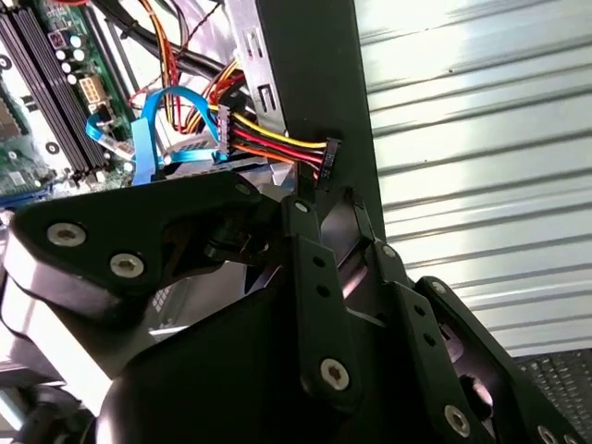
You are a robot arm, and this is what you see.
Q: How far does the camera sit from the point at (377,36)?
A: It's about 295 mm away.
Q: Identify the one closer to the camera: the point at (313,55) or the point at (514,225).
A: The point at (313,55).
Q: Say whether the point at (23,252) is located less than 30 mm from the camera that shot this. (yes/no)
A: no
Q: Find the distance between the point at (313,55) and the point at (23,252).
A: It comes to 121 mm.
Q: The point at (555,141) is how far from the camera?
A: The camera is 334 mm from the point at (555,141).
